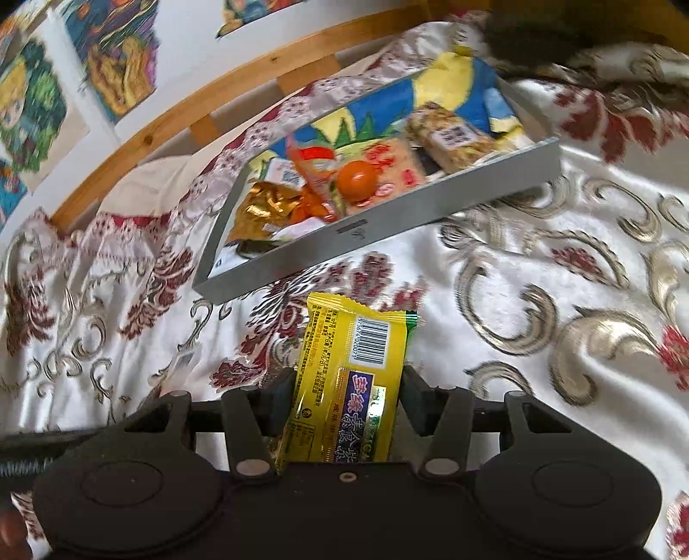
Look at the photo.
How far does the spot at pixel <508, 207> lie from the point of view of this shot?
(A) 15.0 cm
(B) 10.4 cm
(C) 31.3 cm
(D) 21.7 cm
(D)
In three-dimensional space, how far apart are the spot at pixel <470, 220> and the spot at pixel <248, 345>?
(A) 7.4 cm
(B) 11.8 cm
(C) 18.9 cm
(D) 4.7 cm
(C)
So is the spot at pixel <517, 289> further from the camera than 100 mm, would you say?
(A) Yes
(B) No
(A)
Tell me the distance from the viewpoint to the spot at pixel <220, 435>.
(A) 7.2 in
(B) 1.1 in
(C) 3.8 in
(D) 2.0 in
(A)
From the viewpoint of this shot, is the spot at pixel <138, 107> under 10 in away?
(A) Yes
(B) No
(B)
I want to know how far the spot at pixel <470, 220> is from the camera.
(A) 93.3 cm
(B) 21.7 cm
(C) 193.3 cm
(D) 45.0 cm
(B)
